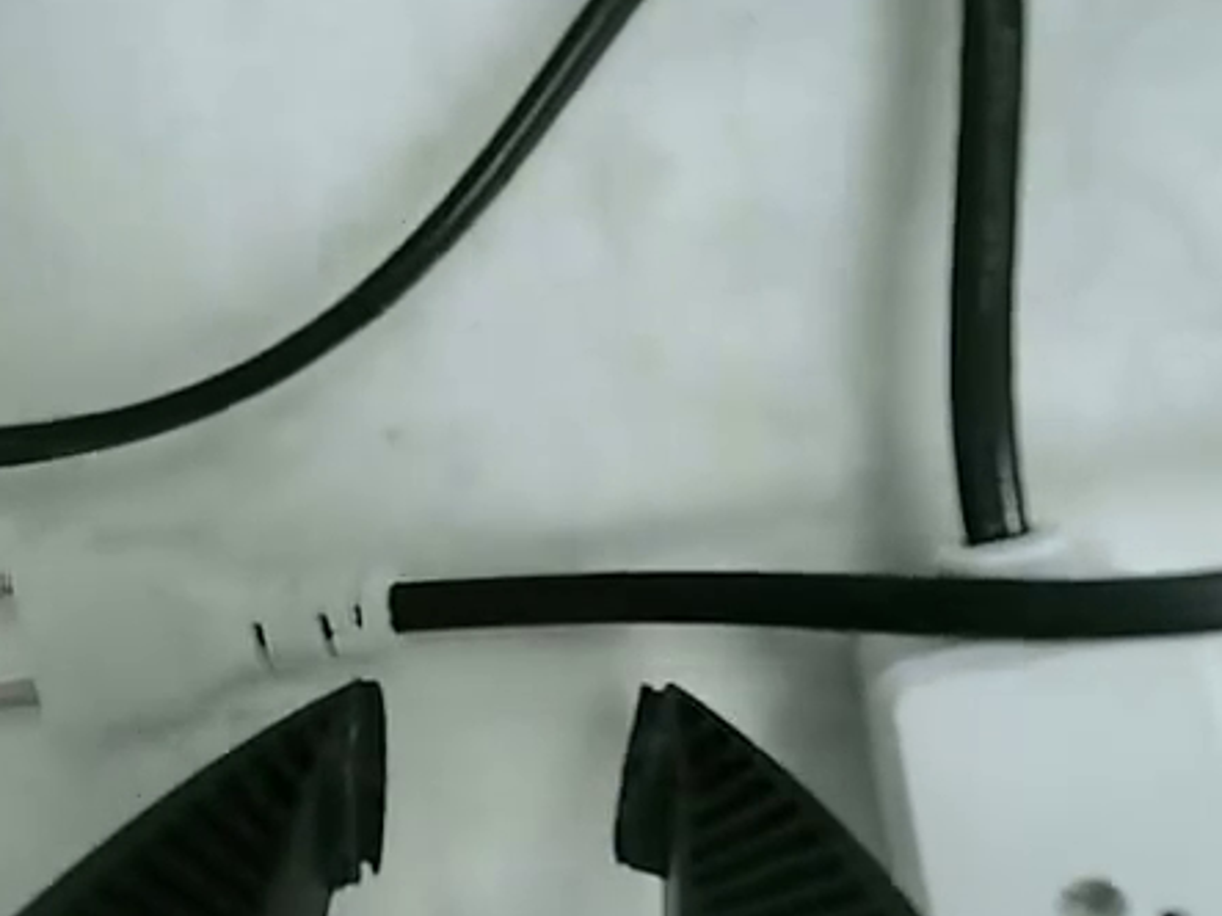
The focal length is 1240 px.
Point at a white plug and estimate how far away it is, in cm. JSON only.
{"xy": [139, 633], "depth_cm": 12.7}
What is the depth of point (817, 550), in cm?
12.3
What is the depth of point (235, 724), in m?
0.142
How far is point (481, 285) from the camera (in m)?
0.122
